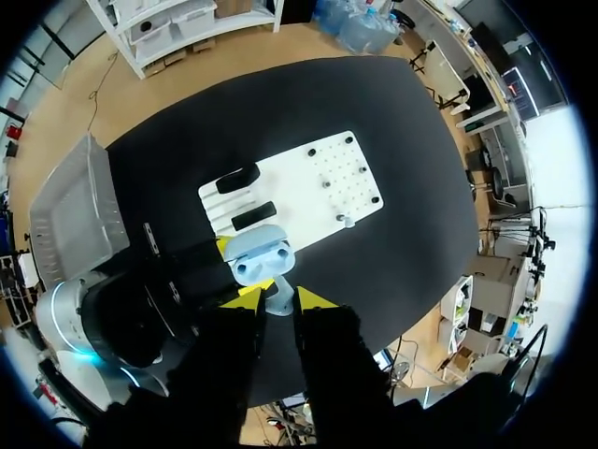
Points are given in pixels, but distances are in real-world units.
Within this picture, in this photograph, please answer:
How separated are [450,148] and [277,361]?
69.2cm

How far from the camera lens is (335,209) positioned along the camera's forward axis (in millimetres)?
330

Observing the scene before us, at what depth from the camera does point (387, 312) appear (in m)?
0.353

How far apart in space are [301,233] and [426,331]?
178.1cm

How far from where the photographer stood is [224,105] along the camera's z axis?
308mm

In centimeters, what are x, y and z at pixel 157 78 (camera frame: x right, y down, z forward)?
(-96.8, -104.8, 94.8)

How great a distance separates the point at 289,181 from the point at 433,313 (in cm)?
177.3

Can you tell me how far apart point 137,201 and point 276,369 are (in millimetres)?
418

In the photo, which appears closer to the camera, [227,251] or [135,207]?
[227,251]

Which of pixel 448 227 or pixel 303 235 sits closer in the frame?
pixel 303 235

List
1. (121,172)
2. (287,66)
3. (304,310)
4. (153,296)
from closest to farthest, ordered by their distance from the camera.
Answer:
(304,310) → (153,296) → (121,172) → (287,66)

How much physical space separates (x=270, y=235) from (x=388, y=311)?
364 mm

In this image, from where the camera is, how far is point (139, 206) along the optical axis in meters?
0.282

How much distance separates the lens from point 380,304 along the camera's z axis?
0.350 m

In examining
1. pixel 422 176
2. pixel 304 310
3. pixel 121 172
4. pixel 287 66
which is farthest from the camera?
pixel 422 176

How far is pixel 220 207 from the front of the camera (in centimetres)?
30.0

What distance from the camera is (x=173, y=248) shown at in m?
0.292

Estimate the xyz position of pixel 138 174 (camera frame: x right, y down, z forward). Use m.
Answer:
(-0.273, -0.081, 0.282)

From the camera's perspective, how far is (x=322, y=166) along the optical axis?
0.327m

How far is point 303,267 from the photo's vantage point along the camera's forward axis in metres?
0.325

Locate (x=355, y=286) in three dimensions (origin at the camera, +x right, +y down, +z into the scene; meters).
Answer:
(0.128, 0.128, 0.340)

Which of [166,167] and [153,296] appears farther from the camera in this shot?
[166,167]

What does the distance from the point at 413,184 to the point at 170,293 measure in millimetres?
458
